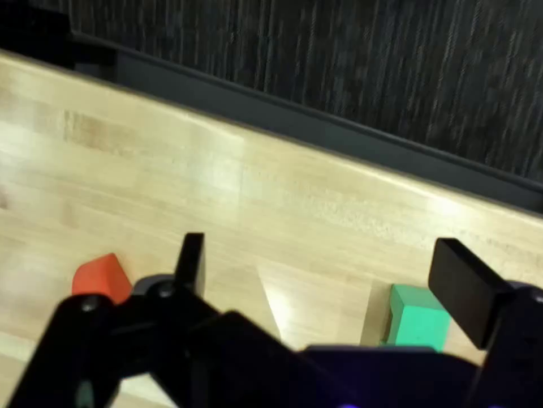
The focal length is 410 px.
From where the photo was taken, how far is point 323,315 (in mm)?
378

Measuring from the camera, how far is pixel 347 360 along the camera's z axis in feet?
0.31

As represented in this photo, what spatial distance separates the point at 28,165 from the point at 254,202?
200 mm

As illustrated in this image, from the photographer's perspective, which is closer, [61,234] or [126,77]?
[61,234]

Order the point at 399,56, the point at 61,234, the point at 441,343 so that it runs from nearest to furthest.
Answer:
the point at 441,343 < the point at 61,234 < the point at 399,56

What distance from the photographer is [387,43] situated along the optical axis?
4.114 ft

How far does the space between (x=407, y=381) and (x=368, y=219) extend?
26.8 cm

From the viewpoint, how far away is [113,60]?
4.296ft

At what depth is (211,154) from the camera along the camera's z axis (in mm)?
341

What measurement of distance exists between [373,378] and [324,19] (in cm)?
130.3

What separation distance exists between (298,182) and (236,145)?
0.196 feet

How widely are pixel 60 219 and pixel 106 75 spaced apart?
43.01 inches

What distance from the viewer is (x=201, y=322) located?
0.09 m

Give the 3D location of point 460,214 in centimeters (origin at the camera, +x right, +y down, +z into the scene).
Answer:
(15.2, 0.8, 34.6)

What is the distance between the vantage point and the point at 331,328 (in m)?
0.38

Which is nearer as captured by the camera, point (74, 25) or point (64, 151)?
point (64, 151)

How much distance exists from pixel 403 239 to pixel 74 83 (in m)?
0.30

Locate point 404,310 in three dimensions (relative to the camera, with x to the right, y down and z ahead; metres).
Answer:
(0.103, 0.083, 0.332)

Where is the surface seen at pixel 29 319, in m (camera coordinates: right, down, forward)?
(-0.238, 0.113, 0.394)

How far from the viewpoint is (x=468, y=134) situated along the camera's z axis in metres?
1.32

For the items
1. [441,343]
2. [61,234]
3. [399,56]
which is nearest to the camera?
[441,343]

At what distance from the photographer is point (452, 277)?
0.490 ft

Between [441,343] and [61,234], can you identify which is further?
[61,234]
